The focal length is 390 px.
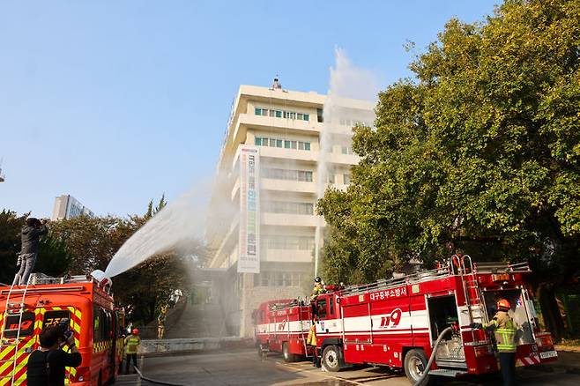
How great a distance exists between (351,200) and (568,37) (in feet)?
35.1

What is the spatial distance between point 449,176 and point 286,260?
2671cm

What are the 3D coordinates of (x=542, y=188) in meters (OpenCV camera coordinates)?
(7.18, -0.14, 11.20)

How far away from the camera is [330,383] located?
1109 cm

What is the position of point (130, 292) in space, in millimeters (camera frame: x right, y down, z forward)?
(-12678, 7902, 31391)

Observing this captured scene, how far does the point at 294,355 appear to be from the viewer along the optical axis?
56.4 feet

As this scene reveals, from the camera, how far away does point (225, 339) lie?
3014 cm

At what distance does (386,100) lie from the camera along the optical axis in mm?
18125

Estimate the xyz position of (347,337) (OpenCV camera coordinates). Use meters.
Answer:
(1.87, 4.69, 12.75)

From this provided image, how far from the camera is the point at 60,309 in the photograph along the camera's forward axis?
27.4 ft

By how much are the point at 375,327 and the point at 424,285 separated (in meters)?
2.47

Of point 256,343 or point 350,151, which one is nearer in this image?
point 256,343

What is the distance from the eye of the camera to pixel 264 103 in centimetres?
4334

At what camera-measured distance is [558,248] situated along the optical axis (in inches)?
659

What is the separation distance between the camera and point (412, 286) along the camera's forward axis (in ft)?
33.4

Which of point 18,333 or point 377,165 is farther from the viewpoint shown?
point 377,165

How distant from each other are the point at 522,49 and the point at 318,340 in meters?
11.7

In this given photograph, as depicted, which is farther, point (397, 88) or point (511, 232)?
point (397, 88)

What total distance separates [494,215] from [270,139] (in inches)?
1272

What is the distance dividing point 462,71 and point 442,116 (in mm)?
3053

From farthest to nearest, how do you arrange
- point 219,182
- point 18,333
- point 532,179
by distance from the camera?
point 219,182 → point 532,179 → point 18,333

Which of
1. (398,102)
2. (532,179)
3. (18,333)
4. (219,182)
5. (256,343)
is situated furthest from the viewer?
(219,182)

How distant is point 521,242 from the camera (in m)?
14.8
